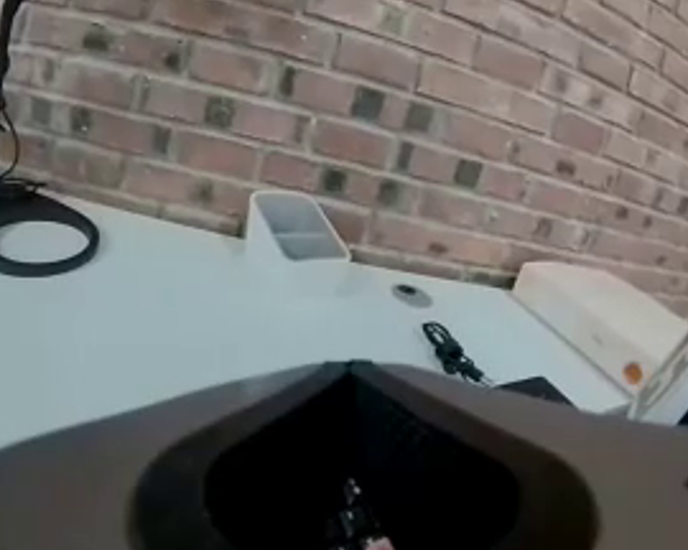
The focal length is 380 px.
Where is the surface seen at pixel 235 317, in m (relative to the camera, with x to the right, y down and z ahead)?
(-0.107, 0.044, 0.384)

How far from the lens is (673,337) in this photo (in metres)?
0.45

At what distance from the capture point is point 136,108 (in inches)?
16.97

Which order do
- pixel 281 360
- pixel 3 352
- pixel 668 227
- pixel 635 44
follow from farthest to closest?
pixel 668 227
pixel 635 44
pixel 281 360
pixel 3 352

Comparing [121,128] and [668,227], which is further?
[668,227]

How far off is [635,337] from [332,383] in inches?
19.32

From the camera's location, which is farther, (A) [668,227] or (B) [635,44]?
(A) [668,227]

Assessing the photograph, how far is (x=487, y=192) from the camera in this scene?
1.830 ft

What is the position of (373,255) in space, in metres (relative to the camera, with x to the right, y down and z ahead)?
(0.044, -0.028, 0.585)

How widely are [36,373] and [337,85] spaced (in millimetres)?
441

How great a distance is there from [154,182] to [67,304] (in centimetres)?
23.2

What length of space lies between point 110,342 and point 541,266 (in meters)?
0.59

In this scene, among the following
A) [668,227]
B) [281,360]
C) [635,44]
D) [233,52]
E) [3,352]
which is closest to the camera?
[3,352]

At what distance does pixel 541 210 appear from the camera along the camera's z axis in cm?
58.8

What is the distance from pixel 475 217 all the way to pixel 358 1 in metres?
0.36

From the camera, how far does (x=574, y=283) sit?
55.3 centimetres

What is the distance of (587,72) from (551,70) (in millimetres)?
71

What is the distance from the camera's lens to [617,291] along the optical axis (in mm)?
571

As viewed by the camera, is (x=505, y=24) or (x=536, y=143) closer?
(x=505, y=24)

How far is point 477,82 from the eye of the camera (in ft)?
1.54

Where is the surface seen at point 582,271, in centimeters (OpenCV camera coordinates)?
(41.3, 0.9, 61.7)

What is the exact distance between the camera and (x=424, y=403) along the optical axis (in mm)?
88

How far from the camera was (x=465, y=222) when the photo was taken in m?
0.58
